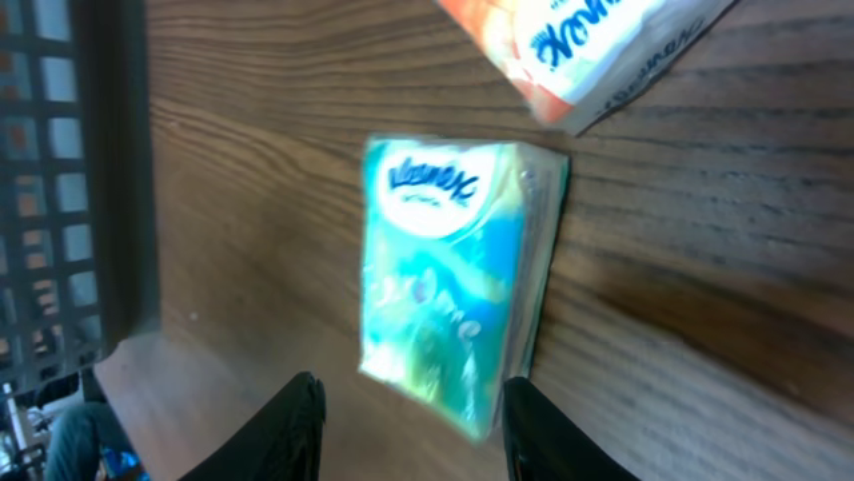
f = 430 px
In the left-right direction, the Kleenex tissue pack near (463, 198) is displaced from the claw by 10 millimeters to the right.
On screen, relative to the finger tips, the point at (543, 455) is lower.
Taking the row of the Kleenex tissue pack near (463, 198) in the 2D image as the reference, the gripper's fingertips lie below it.
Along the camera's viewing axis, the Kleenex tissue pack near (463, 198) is 104 millimeters out.
